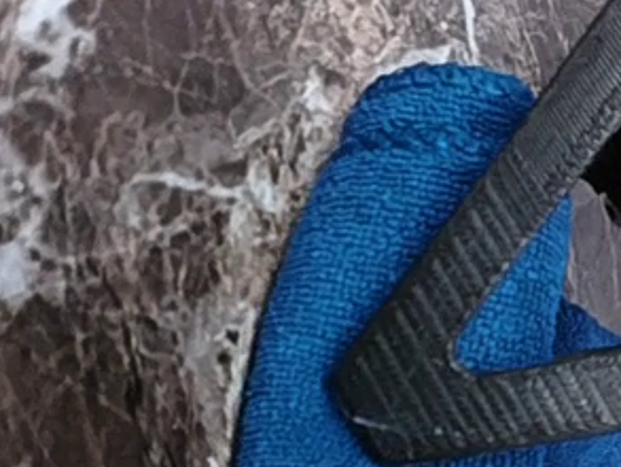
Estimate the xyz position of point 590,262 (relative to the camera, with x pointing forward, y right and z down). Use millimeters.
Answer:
(194, 78, 7)

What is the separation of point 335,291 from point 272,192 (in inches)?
1.00

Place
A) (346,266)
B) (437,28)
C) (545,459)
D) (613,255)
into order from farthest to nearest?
(613,255)
(437,28)
(545,459)
(346,266)

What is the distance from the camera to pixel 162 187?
0.355ft

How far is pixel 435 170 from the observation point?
111mm

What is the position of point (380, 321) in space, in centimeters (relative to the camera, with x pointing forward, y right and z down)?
(9.1, 0.9, 1.1)

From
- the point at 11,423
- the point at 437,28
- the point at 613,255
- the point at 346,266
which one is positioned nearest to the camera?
the point at 11,423

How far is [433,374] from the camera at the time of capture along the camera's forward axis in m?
0.088

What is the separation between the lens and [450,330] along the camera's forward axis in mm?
87

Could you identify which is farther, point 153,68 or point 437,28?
point 437,28

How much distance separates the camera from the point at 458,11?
0.181m

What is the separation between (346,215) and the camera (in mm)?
112

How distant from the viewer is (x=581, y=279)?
0.617ft

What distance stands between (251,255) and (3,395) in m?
0.046

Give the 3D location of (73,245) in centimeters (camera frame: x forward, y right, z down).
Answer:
(9.6, -3.3, 0.1)

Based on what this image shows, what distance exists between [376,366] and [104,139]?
51 millimetres

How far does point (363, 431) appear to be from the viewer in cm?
9.1

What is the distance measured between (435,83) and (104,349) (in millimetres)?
68

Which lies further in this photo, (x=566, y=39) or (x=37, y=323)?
(x=566, y=39)

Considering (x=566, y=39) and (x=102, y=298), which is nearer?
(x=102, y=298)

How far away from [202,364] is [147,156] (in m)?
0.032

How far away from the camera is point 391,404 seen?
0.089 m

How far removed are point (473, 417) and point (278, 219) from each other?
0.051 m
